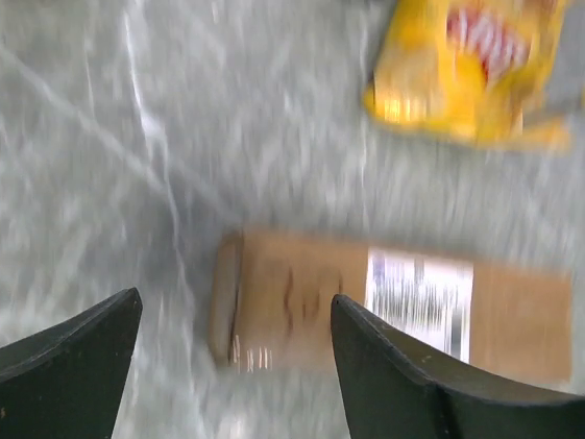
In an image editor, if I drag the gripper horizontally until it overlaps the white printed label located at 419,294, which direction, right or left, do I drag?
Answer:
Right
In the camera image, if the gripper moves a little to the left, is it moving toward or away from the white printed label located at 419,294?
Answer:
Away from
